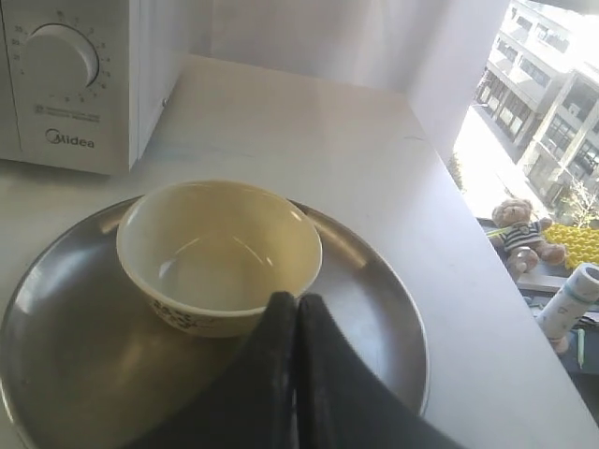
Input: What distance is the surface at x=300, y=147 from the camera at, in millimetres? Tell me briefly.
Output: Its depth is about 544 mm.
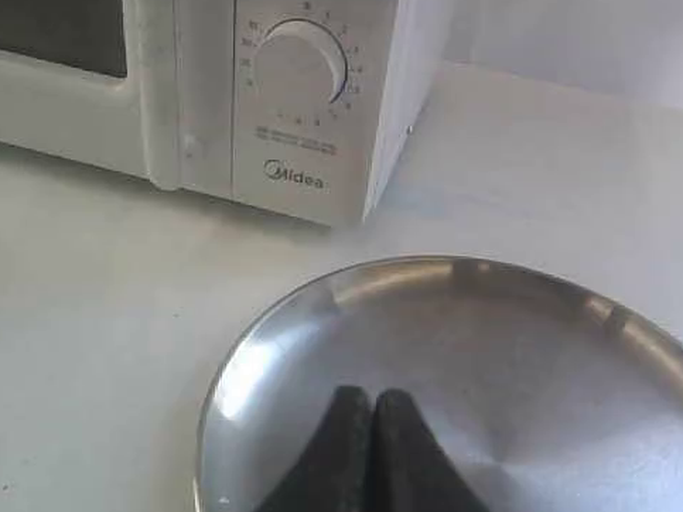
Input: What distance is the surface at x=658, y=381 from the camera at, in millimetres? Tell me briefly.
Output: Its depth is about 352 mm.
